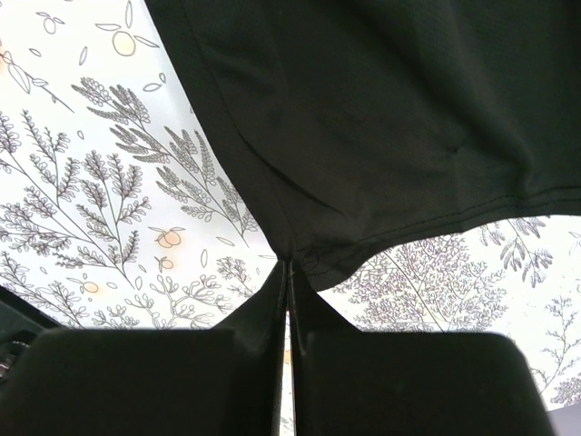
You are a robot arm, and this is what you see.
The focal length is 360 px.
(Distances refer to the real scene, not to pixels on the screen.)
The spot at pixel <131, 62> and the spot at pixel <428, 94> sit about twelve centimetres from each other.
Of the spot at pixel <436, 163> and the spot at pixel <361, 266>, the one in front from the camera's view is the spot at pixel <436, 163>.
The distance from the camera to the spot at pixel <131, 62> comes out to fifteen centimetres.
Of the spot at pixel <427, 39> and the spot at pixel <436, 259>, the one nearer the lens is the spot at pixel <427, 39>.
